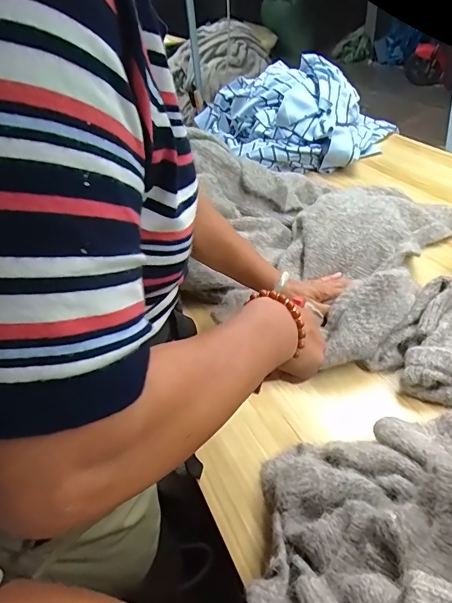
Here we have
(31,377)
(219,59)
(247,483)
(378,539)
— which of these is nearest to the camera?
(31,377)

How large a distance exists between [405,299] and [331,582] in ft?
1.27

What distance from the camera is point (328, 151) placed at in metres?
1.12

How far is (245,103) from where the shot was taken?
1.18 m

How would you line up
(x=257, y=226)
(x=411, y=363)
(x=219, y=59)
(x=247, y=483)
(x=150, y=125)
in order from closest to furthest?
(x=150, y=125), (x=247, y=483), (x=411, y=363), (x=257, y=226), (x=219, y=59)

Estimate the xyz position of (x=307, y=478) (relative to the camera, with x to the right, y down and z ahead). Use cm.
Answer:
(8.6, 18.4, 45.0)

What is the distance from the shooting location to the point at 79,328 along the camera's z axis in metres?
0.18

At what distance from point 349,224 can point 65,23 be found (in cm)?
65.7

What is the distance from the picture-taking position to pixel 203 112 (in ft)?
4.39

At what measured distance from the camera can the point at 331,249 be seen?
0.75m

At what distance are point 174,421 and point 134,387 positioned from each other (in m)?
0.03

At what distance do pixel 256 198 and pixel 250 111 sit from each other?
1.347ft

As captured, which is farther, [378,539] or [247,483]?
[247,483]

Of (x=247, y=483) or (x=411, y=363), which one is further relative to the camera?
(x=411, y=363)

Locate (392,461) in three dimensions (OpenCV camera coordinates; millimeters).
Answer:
(166, 161, 432)

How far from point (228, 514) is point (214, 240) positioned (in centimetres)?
34.0

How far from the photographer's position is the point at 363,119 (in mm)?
1304

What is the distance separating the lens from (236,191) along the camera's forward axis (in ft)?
2.91

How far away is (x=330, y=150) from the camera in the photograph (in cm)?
111.4

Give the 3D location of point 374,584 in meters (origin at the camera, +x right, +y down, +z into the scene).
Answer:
(0.113, 0.215, 0.328)

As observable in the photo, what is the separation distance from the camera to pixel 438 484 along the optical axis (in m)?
0.37

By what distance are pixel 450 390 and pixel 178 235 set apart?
1.450 feet

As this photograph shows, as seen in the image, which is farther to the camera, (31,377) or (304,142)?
(304,142)
